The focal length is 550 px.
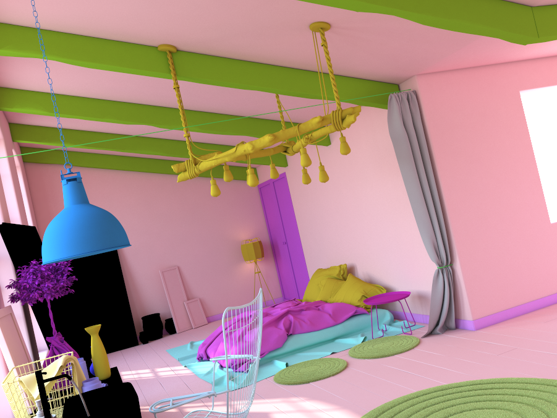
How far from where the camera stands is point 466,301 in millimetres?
6173

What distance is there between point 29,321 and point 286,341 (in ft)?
9.94

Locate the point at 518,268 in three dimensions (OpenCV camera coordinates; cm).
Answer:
(279, 69, 643)

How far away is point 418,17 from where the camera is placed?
14.1 ft

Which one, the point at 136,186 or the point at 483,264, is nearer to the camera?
the point at 483,264

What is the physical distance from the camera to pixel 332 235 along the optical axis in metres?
8.95

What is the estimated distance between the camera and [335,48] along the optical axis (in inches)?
218

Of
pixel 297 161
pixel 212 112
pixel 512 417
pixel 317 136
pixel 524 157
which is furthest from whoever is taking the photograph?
pixel 297 161

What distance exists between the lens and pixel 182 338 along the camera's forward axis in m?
9.90

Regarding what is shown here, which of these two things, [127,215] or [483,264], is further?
[127,215]

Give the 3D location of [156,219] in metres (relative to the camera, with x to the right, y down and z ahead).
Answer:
(-2.46, 0.22, 11.02)

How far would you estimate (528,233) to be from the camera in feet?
21.4

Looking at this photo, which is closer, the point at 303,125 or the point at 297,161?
the point at 303,125

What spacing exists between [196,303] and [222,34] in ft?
22.5

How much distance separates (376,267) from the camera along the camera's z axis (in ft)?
25.7

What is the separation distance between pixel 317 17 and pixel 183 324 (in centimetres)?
740

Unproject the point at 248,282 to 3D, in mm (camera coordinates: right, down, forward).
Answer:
(-628, 1559, 11534)

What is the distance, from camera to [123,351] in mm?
9892

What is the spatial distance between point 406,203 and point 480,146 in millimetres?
1091

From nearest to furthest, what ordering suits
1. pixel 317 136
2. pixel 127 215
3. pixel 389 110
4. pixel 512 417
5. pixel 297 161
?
pixel 512 417 < pixel 317 136 < pixel 389 110 < pixel 297 161 < pixel 127 215

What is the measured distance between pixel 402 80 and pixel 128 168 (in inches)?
247

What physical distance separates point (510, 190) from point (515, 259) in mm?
811

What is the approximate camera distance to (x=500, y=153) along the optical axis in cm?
652
